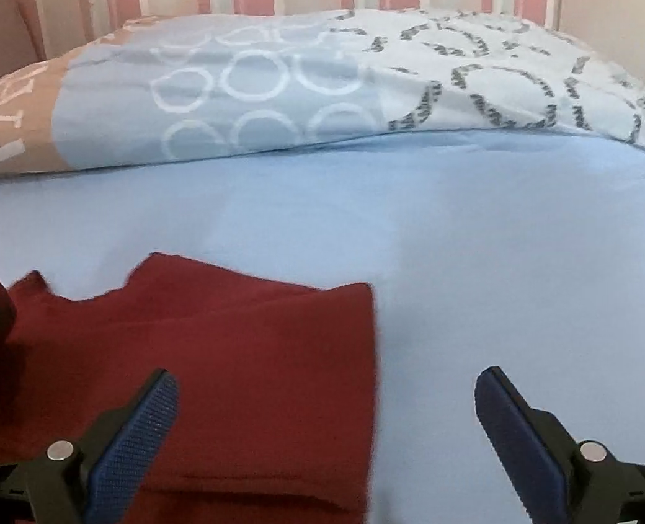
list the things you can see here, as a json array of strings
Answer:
["folded dark red cloth", "light blue sheet", "patterned bedding", "striped fabric", "two gripper fingers"]
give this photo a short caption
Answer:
folded red fabric on a blue bed
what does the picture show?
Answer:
a gripper's two fingers are over a bed with a light blue sheet, with a folded dark red cloth on the left and patterned bedding at the back.
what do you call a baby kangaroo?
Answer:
a joey
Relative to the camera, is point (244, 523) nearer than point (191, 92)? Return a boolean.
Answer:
true
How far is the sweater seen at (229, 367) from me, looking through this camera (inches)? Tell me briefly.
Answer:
It's roughly 9.0 inches from the lens.
